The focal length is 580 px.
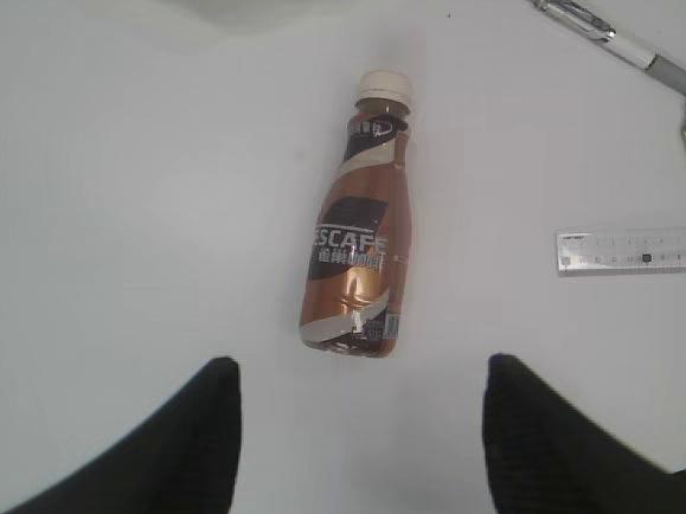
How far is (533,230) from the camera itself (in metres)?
0.38

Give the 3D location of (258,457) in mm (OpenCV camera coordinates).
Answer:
(-52, 125, 368)

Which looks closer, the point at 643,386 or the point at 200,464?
the point at 200,464

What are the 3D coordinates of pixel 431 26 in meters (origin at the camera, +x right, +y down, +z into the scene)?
(0.058, -0.150, 0.377)

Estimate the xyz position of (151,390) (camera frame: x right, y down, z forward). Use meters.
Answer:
(-0.119, 0.083, 0.368)

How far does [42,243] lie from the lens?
36.9 centimetres

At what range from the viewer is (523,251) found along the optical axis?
37.4 centimetres

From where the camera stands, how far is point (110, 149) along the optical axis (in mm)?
371

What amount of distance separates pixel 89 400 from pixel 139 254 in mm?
95

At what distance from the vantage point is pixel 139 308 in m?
0.37

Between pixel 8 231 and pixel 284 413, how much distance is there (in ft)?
0.68

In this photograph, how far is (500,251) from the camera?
374 millimetres

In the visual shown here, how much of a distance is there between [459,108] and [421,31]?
56 mm

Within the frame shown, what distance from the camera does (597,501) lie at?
0.07 meters

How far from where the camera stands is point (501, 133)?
376mm

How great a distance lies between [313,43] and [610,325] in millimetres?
263

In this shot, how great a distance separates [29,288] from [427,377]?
0.26 meters

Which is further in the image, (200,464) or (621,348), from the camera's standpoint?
(621,348)

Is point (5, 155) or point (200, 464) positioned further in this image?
point (5, 155)

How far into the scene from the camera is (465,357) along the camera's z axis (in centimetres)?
37.2

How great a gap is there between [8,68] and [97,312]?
0.16m
